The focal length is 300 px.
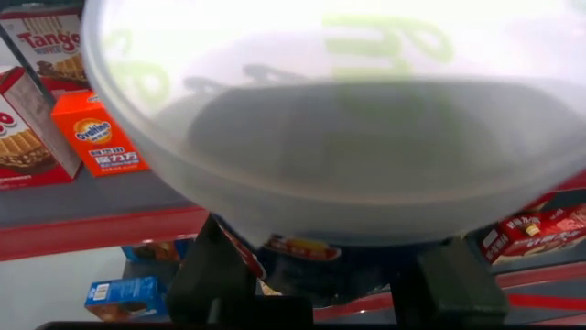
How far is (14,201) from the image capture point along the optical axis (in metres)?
0.359

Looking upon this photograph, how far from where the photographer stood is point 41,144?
334mm

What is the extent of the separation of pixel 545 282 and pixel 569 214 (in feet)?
0.571

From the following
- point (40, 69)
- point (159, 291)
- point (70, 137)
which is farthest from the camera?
point (159, 291)

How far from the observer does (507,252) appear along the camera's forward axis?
692 mm

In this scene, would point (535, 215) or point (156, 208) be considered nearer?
point (156, 208)

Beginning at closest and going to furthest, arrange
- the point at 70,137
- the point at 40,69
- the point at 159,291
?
1. the point at 70,137
2. the point at 40,69
3. the point at 159,291

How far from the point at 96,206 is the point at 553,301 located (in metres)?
0.947

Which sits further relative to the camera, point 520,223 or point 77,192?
point 520,223

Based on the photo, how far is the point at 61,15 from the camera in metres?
0.409

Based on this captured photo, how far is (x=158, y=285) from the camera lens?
0.628 m

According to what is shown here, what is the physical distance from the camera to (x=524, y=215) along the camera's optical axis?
0.696 metres

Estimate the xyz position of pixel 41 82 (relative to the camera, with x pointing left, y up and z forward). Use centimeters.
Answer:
(38.6, 13.6, 47.2)

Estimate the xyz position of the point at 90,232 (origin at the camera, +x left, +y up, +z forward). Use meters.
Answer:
(0.233, -0.073, 0.354)

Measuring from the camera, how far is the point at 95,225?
350 millimetres

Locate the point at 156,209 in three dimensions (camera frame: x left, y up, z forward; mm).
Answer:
(157, -46, 355)

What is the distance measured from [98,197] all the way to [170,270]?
0.395 m

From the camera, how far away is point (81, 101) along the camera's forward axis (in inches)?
12.82

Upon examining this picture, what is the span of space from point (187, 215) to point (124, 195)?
0.082 meters

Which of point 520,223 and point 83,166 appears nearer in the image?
point 83,166

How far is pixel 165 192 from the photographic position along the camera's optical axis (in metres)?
0.369

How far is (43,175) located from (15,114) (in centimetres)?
9.1

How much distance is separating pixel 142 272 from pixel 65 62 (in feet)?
1.548
